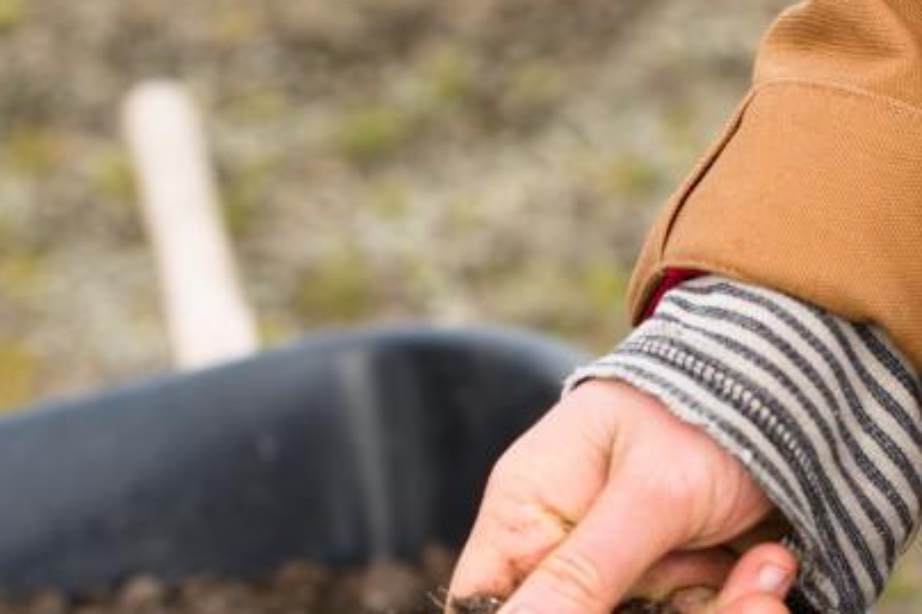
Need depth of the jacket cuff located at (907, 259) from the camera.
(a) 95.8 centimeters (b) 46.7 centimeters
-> (a)
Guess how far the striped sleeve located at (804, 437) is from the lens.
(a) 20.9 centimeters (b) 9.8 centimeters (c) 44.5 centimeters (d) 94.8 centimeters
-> (d)
